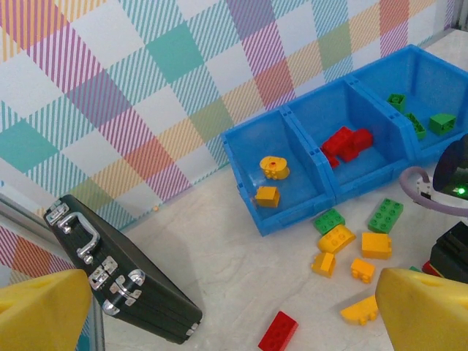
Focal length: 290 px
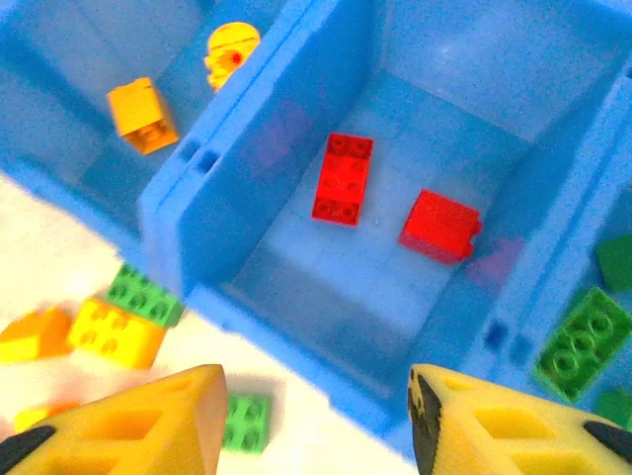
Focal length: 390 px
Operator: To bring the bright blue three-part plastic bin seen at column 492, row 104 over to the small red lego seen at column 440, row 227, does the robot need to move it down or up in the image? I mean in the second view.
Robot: down
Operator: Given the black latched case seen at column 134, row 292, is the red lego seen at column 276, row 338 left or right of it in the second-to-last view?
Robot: right
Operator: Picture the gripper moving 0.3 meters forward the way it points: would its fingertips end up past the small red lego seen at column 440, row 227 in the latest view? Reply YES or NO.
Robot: YES
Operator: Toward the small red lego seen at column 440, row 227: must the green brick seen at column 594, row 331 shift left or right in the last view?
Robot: left
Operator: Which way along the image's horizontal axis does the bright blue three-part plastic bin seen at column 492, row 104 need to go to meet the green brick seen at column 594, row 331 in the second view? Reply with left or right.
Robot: right
